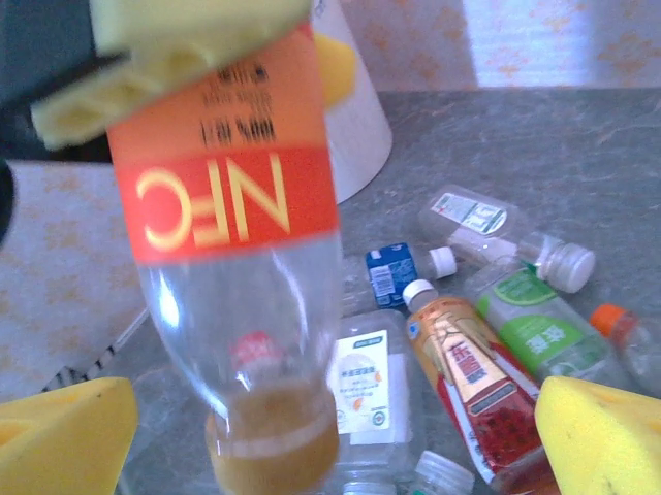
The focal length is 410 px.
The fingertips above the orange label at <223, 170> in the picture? No
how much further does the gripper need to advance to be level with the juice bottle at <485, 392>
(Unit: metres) 0.139 metres
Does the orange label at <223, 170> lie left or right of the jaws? Left
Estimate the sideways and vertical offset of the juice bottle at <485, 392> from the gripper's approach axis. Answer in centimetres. Right 10.6 centimetres, then down 14.4 centimetres
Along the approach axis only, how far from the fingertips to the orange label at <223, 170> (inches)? 0.7 inches
